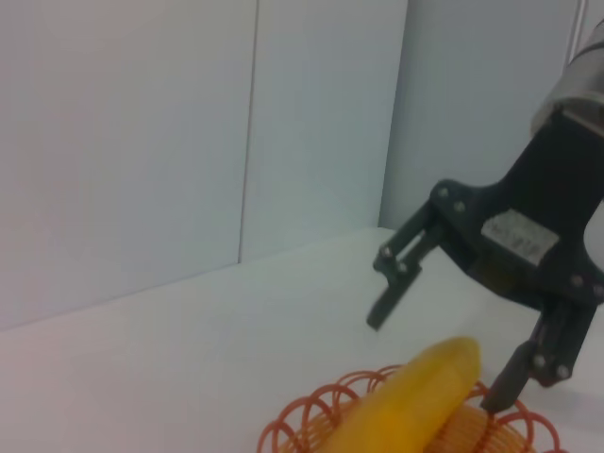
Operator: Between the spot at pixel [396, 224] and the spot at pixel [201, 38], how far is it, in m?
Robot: 0.509 meters
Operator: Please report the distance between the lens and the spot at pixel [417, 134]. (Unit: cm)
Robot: 90.6 centimeters
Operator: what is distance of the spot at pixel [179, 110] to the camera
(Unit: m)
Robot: 0.543 meters
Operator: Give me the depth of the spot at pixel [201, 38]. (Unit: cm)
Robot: 54.5 centimeters
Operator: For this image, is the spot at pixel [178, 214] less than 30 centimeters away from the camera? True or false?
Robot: false
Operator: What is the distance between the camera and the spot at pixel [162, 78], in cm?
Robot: 51.8 centimeters
